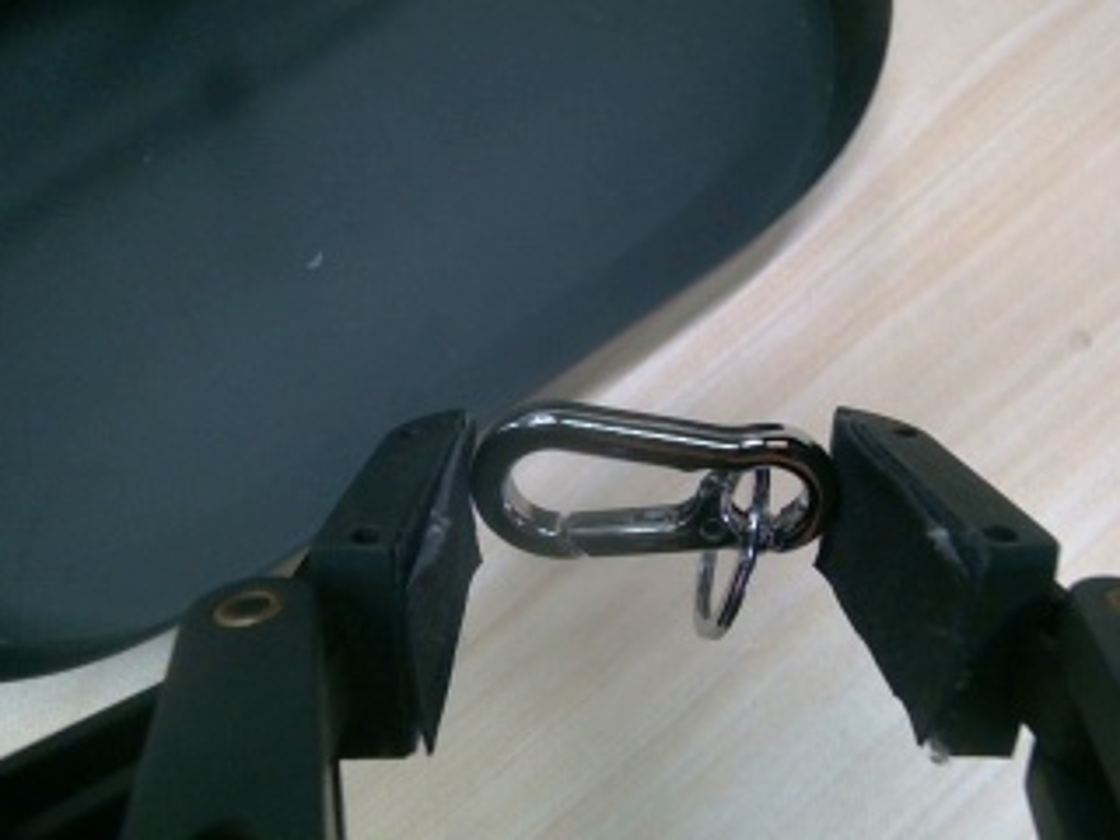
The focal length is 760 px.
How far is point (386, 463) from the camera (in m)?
0.087
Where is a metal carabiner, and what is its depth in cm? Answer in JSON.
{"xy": [568, 428], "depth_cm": 9.4}
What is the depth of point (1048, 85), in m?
0.214
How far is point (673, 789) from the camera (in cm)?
18.8
